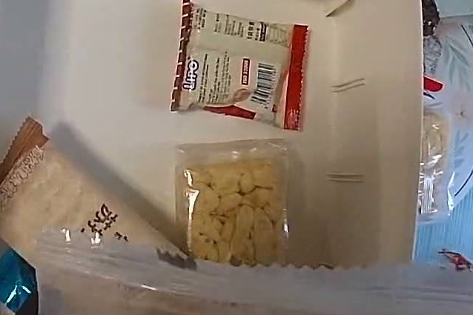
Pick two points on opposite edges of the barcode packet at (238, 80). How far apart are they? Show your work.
True span ≈ 5.9 cm
Edge pixels: (233, 115), (248, 19)
Span in pixels = √((248 − 233)² + (115 − 19)²) = 97 px
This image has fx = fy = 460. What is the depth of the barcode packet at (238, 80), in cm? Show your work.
Distance from the camera = focal length × true span / span in pixels = 460 × 5.9 / 97 = 28.0 cm
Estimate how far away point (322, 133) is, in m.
0.29
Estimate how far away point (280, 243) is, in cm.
25.7
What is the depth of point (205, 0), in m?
0.28
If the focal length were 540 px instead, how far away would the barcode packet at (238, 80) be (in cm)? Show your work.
Distance from the camera = focal length × true span / span in pixels = 540 × 5.9 / 97 = 32.8 cm
